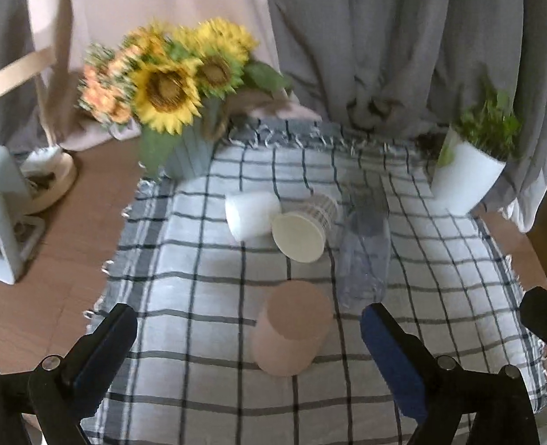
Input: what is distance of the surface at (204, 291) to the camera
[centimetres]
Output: 32.2 centimetres or so.
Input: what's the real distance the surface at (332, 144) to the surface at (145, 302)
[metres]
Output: About 0.472 metres, straight-line.
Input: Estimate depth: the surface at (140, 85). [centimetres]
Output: Depth: 26.2 centimetres.
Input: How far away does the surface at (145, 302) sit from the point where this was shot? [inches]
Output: I'd estimate 11.9 inches.
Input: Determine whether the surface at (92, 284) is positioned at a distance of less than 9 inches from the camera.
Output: nope
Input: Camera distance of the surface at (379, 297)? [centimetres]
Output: It's about 30.7 centimetres away.
